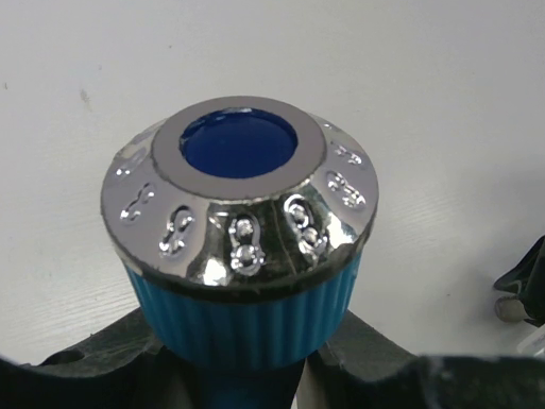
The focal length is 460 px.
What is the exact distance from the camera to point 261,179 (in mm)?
69

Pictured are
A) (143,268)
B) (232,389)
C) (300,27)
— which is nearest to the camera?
(143,268)

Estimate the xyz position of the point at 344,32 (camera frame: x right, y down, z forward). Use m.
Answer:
(0.084, -0.200, 0.543)

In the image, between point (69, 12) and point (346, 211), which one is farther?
point (69, 12)

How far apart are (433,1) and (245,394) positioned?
1.996 ft

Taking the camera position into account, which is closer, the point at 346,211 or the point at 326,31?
the point at 346,211

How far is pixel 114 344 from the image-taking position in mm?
79

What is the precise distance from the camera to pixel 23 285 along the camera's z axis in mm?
400

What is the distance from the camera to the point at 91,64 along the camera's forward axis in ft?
1.563

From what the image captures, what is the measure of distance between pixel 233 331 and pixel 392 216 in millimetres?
430

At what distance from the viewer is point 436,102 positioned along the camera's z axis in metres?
0.534

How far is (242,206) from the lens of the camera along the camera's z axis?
65mm

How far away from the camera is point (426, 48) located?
0.556m

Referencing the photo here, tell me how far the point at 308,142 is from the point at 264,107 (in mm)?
12

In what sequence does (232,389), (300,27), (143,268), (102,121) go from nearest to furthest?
(143,268) → (232,389) → (102,121) → (300,27)

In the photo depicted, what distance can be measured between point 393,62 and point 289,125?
0.507 metres

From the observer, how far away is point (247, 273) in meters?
0.063

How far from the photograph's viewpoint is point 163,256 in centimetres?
6.5

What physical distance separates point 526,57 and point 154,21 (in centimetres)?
45.1

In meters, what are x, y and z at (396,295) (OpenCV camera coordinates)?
(0.122, 0.090, 0.453)

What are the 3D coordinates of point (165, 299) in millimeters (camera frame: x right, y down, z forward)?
(-16, 14, 67)

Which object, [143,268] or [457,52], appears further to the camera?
[457,52]
